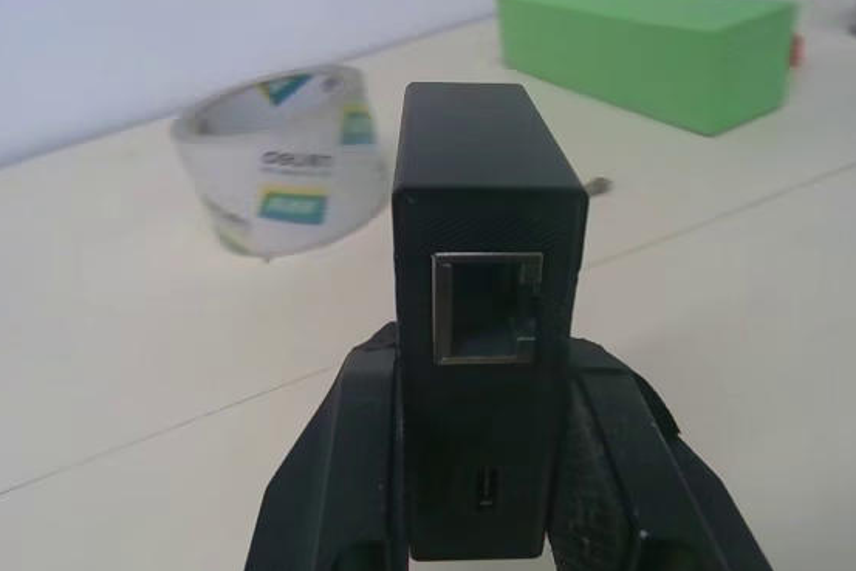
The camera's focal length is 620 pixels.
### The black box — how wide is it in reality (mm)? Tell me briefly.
That'd be about 20 mm.

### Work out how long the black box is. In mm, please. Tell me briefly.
It's about 74 mm long.

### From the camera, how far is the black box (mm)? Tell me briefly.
About 65 mm from the camera.

